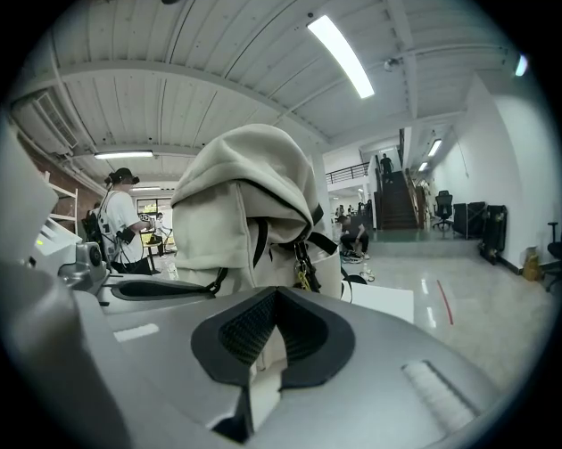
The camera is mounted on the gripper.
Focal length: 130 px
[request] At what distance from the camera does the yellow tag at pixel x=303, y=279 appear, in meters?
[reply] 0.185
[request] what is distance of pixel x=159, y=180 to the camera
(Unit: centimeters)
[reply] 325.7
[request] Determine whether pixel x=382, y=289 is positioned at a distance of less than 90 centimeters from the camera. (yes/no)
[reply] yes
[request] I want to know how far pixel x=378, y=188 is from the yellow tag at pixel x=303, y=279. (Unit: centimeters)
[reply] 476.3
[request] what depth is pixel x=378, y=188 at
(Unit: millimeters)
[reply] 3623
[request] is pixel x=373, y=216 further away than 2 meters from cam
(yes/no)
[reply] yes
